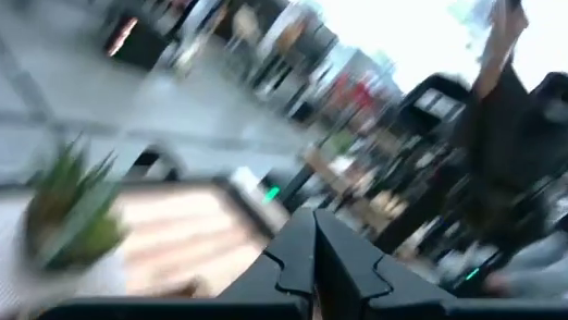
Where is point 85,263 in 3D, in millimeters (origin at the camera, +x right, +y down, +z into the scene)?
(-218, 114, 384)

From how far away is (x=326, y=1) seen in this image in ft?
13.792

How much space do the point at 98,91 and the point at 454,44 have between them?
3.497m

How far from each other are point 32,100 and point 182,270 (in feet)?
6.523

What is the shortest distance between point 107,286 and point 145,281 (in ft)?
0.209

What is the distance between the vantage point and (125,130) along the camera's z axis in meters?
2.468

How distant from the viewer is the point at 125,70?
3265 millimetres

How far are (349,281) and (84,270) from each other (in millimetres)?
414

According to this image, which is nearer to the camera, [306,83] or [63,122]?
[63,122]

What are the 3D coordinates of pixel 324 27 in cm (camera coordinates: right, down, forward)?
(50.9, -164.4, 441.0)

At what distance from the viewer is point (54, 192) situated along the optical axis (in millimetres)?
367

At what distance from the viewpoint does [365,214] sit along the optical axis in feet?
5.623

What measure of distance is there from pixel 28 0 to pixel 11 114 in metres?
1.603

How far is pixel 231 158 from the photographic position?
10.855 feet

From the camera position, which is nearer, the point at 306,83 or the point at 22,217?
the point at 22,217

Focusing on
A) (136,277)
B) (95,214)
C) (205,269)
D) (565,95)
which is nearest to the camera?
(565,95)

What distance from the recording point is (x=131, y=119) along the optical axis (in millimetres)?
2616

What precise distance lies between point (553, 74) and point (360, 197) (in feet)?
4.891

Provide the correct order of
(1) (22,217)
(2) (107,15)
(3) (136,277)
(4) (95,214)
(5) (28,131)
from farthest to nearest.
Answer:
1. (2) (107,15)
2. (5) (28,131)
3. (3) (136,277)
4. (1) (22,217)
5. (4) (95,214)

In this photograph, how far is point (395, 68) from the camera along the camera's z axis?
13.327 ft

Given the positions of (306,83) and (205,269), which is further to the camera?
(306,83)

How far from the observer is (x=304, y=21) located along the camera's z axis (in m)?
4.482

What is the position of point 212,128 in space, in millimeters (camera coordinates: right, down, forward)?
(-720, -313, 3584)
